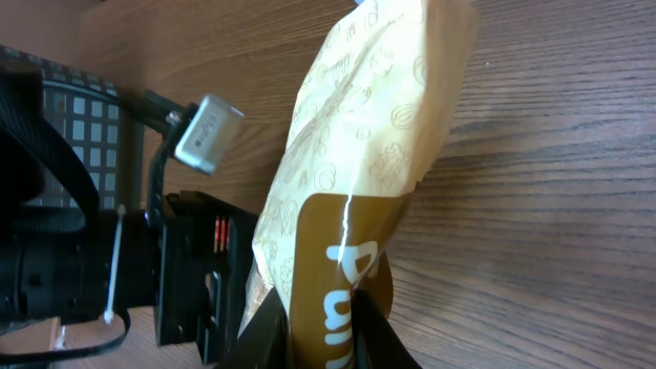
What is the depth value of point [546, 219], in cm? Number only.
24

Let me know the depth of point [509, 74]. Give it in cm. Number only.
25

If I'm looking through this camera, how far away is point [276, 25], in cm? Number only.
39

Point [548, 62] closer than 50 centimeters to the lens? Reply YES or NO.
YES

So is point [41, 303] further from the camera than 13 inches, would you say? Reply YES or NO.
NO

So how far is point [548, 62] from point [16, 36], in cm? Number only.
90

